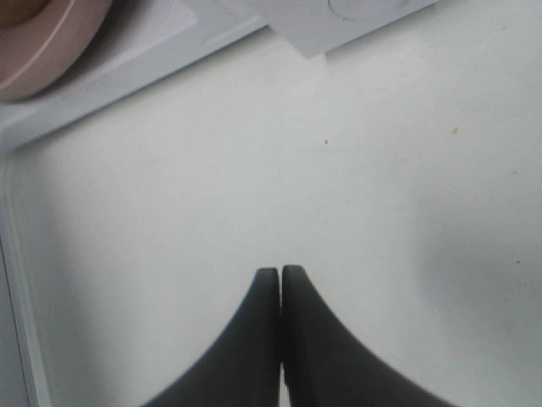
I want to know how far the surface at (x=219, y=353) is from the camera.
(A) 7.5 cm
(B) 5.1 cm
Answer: A
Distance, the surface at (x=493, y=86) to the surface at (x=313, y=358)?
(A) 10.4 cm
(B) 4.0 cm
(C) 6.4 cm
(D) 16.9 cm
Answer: D
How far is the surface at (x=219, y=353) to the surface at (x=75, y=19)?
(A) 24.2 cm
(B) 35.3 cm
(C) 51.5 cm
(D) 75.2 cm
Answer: A
